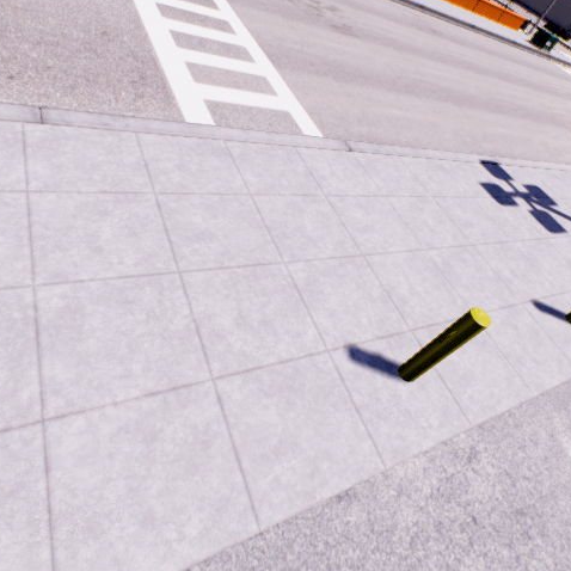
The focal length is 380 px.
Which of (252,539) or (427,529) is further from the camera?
(427,529)

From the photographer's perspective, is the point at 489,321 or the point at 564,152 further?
the point at 564,152

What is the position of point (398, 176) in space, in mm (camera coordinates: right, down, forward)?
(2185, -2126, 7312)

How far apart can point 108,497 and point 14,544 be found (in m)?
0.54

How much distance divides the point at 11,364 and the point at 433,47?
20.3m

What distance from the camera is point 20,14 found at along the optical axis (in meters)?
6.57

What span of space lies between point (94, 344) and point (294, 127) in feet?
19.5

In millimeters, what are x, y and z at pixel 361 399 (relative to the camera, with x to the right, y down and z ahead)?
(776, 1156, 3932)

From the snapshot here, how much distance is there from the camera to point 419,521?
3.54 m

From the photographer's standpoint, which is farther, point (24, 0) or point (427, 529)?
point (24, 0)

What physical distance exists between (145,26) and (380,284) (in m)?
7.53

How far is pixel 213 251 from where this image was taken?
4445 millimetres

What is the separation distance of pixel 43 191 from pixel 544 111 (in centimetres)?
2047

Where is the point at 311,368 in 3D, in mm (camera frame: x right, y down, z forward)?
(265, 843, 3943)

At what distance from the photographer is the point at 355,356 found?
4.24 metres

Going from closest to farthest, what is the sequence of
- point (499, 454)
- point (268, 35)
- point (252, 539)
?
point (252, 539), point (499, 454), point (268, 35)

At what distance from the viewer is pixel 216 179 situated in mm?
5273

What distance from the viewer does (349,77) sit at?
10.6m

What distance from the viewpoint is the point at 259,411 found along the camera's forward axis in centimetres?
347

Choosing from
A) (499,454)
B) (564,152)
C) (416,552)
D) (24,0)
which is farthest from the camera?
(564,152)

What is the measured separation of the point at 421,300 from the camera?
5.25m

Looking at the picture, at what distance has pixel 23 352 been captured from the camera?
3074mm

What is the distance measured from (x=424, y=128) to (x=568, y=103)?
16675mm
